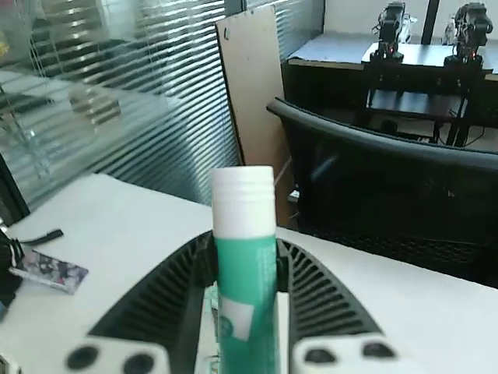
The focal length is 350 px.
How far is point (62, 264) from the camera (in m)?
0.573
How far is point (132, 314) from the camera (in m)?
0.088
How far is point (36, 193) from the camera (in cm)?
74.5
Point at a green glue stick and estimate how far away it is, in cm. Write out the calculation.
Pixel: (245, 266)
Edges: (218, 271), (276, 269)
Span in the image = √((276 − 218)² + (271 − 269)²) = 58 px
Actual span ≈ 2.1 cm
Distance = focal length × actual span ÷ span in the image = 350 × 2.1 ÷ 58 = 12.7 cm
